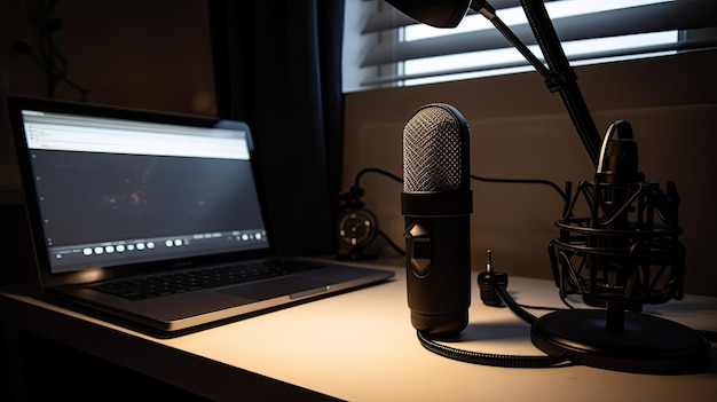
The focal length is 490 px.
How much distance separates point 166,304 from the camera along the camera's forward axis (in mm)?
593

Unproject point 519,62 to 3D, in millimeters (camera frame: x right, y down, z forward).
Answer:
(308, -266, 941)

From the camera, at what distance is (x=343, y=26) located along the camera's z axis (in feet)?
3.61

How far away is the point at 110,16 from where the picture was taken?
1238 mm

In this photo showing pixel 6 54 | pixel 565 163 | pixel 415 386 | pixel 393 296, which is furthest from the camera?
pixel 6 54

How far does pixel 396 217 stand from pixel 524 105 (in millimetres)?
354

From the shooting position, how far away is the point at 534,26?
0.52m

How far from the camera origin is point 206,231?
90 centimetres

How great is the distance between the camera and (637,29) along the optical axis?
829 mm

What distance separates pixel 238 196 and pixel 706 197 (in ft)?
2.62

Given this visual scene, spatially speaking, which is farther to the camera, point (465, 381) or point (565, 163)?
point (565, 163)

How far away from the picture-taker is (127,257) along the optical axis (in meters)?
0.78

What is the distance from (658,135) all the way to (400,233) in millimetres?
519

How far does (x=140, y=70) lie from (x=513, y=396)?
1.24 m

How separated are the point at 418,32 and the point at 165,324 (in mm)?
900

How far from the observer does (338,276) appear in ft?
2.55

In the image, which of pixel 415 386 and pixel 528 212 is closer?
pixel 415 386

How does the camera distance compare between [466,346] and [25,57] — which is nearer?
[466,346]

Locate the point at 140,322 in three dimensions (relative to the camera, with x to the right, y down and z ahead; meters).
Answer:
(-0.24, 0.13, 0.55)

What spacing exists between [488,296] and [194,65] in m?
1.06

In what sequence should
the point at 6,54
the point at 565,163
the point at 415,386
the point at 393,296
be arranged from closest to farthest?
the point at 415,386
the point at 393,296
the point at 565,163
the point at 6,54

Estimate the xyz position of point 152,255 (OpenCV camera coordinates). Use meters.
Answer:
(-0.34, 0.09, 0.81)

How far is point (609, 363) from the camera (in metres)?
0.42
